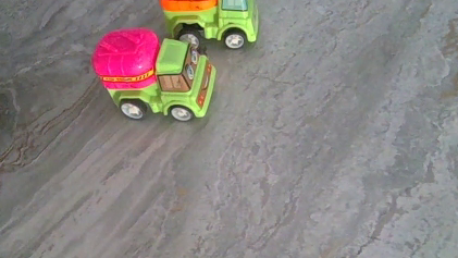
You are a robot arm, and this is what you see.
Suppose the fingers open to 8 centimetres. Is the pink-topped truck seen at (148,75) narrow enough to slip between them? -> yes
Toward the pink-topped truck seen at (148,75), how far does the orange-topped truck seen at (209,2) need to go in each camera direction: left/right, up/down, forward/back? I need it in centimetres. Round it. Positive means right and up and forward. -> -3, -4, -2
